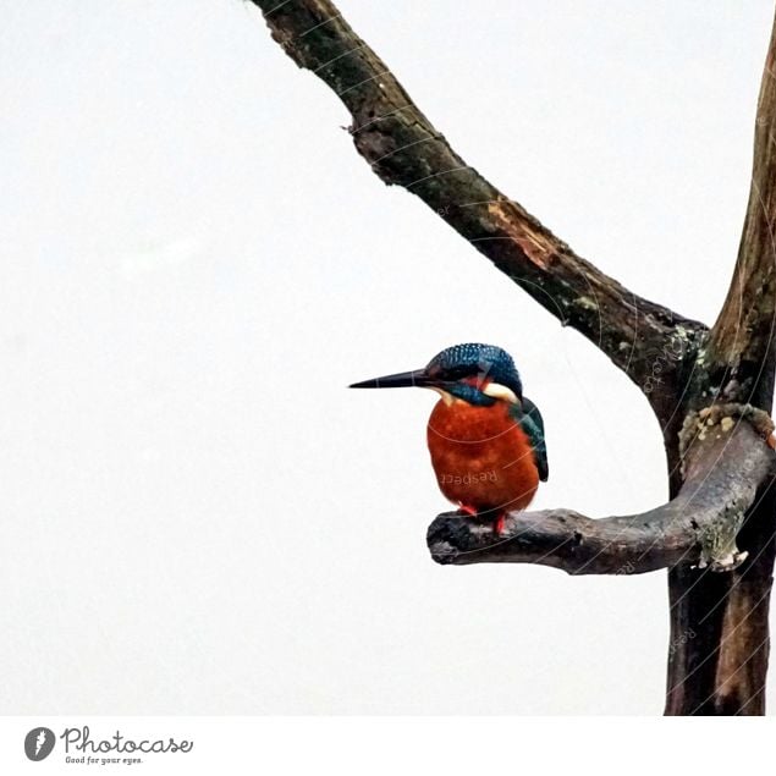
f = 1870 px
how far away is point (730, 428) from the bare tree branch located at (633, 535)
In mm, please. Looks like 199 mm.
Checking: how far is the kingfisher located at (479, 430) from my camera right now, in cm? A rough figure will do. The kingfisher located at (479, 430) sits about 89 cm away.
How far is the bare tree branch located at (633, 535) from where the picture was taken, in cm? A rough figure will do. That's 95 cm.
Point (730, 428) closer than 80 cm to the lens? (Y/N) N
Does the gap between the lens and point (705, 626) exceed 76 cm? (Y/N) Y
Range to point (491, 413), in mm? About 890 mm from the camera.
